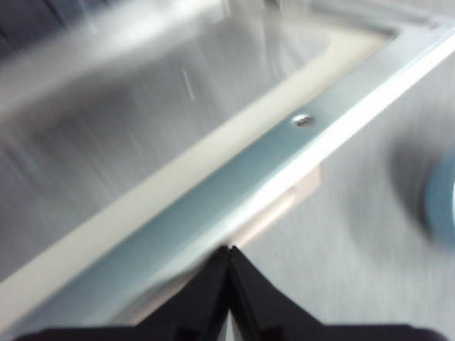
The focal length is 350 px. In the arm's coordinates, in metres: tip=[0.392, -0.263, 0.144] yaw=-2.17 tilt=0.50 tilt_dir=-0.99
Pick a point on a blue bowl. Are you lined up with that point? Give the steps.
Blue bowl: at (442, 200)
Going straight down, the gripper lands at: (190, 246)
Gap right in the image ~ 0.212 m
Gap up in the image ~ 0.036 m
Image right, in the arm's axes = (cos(yaw), sin(yaw)) = (cos(-2.17), sin(-2.17)) = (-0.564, -0.826)
Image up, in the arm's axes = (-sin(yaw), cos(yaw)) = (0.826, -0.564)
Move = gap right * image right + gap up * image up = 0.212 * (-0.564, -0.826) + 0.036 * (0.826, -0.564) = (-0.090, -0.195) m
Target = tip + move = (0.392, -0.263) + (-0.090, -0.195) = (0.302, -0.458) m
Length of the move = sqrt((-0.090)**2 + (-0.195)**2) = 0.215 m
Lined up (within 0.02 m)? 0.215 >= 0.02, so no
